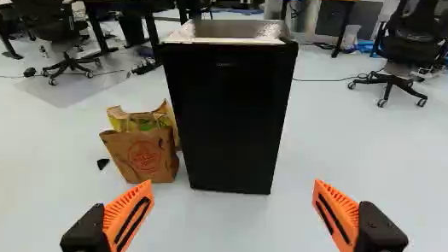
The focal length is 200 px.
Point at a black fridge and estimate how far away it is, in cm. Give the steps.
Location: (229, 110)
Edges: (172, 104), (286, 107)
Apparent span = sqrt((286 - 172)**2 + (107 - 104)**2) = 114 px
True span ~ 43.7 cm
Distance from the camera = focal length * true span / apparent span = 200 * 43.7 / 114 = 76.7 cm
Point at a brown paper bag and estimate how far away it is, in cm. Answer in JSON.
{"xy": [143, 152], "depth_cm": 109.8}
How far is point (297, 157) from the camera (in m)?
1.328
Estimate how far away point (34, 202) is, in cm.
107.8
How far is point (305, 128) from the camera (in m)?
1.555
